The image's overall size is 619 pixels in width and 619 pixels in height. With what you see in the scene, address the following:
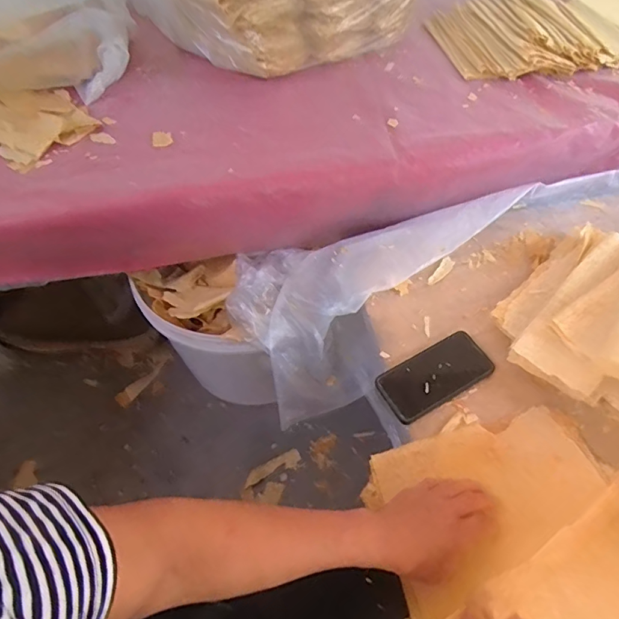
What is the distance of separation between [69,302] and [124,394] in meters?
0.297

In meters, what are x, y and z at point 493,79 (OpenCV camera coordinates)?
(0.358, -0.446, 0.840)

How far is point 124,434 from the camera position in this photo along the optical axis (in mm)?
1135

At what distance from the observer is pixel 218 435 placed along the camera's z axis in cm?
111.7

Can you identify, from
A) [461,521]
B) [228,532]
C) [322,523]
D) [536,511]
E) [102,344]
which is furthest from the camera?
[102,344]

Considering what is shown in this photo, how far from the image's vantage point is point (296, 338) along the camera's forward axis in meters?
0.749

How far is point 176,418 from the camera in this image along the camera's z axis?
3.736ft

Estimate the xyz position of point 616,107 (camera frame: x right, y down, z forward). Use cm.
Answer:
(53.9, -35.5, 76.2)

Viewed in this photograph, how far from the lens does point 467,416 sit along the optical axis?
618 millimetres

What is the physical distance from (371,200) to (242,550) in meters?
0.568

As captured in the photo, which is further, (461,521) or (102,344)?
(102,344)

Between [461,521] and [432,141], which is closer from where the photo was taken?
[461,521]

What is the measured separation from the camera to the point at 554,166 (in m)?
0.801

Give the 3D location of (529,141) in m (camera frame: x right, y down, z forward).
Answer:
(0.374, -0.287, 0.741)

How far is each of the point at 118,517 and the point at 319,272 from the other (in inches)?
19.71

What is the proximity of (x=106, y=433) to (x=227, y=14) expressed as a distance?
3.224ft

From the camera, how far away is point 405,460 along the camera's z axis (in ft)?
1.957

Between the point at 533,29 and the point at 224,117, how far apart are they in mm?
605

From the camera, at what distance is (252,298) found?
0.722m

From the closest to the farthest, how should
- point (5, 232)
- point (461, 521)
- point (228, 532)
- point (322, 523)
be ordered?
1. point (228, 532)
2. point (322, 523)
3. point (461, 521)
4. point (5, 232)

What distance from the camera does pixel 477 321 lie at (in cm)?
69.7

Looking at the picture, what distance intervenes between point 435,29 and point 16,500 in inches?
42.28

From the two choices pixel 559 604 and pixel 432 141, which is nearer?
pixel 559 604
